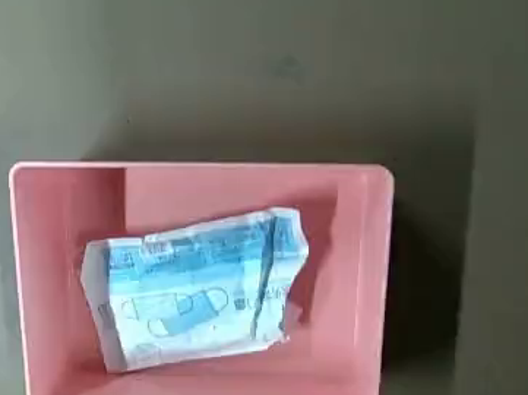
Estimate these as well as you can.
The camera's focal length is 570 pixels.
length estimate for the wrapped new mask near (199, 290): 8.5 inches.
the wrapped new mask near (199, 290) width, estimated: 5.5 inches.
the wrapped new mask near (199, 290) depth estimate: 22.4 inches.
